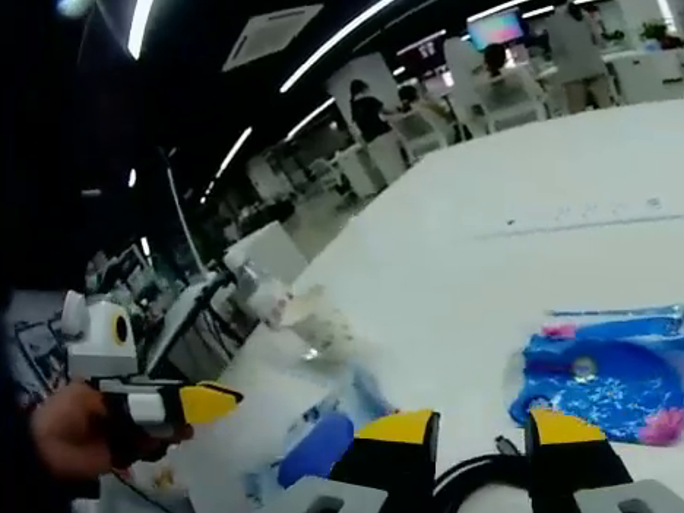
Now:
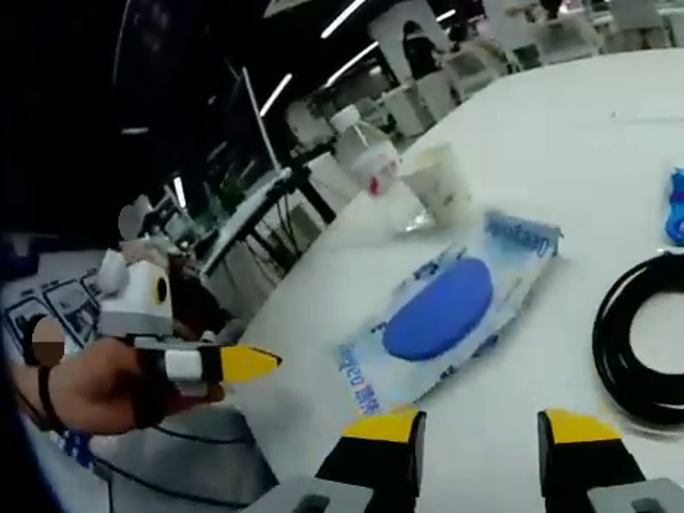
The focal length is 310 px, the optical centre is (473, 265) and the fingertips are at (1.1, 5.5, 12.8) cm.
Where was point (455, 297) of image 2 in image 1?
[329, 448]
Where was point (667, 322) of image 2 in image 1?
[496, 510]
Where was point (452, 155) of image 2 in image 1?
[326, 301]
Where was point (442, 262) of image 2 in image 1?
[322, 409]
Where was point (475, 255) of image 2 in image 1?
[346, 409]
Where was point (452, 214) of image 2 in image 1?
[334, 355]
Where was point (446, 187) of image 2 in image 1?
[323, 333]
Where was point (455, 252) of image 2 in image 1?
[331, 402]
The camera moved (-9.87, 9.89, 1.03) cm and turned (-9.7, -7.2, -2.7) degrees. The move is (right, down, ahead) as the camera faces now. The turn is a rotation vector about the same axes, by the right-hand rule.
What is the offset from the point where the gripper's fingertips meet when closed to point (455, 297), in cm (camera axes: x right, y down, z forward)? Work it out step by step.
Same point in image 1: (329, 448)
Lens distortion: too large to triangulate
Estimated depth ≈ 25.4 cm
Right of the camera = (x − centre x) × depth / focal length = (455 − 473) × 25.4 / 310 = -1.5 cm
Down from the camera = (y − centre y) × depth / focal length = (297 − 265) × 25.4 / 310 = 2.6 cm
From the fingertips = (right, down, depth) − fingertips = (-1.5, 2.6, 25.4) − (1.1, 5.5, 12.8) = (-2.6, -2.9, 12.6) cm
If I closed now, would that point be between the fingertips? no
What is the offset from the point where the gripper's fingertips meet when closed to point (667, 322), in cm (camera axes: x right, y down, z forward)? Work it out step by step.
Same point in image 1: (496, 510)
Lens distortion: too large to triangulate
Estimated depth ≈ 16.7 cm
Right of the camera ≈ 12.3 cm
Down from the camera ≈ 3.6 cm
From the fingertips = (right, down, depth) − fingertips = (12.3, 3.6, 16.7) − (1.1, 5.5, 12.8) = (11.2, -1.9, 3.9) cm
If I closed now, would that point be between the fingertips? no
